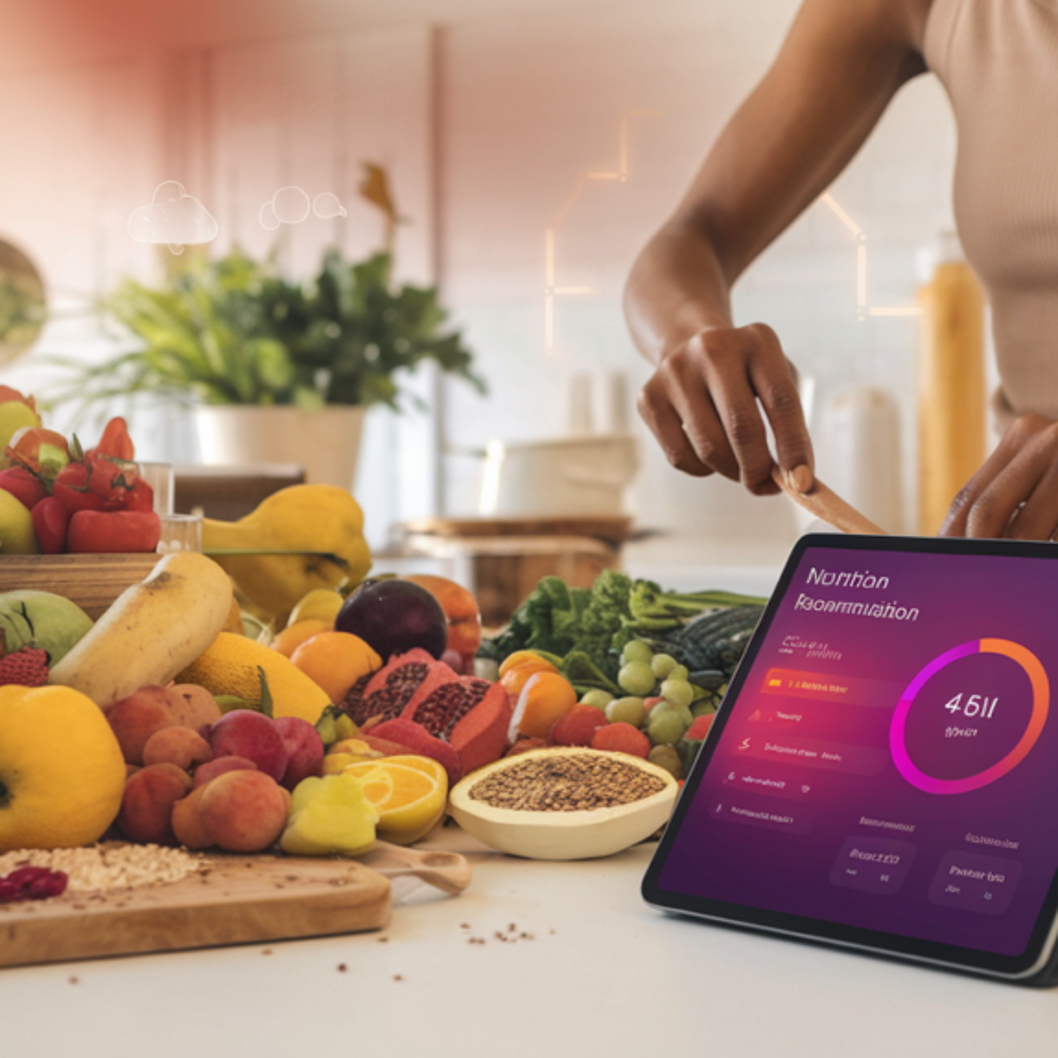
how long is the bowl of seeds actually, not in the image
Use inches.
roughly 4 in
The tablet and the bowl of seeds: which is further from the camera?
the bowl of seeds
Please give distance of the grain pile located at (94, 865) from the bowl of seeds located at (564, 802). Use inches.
roughly 9 in
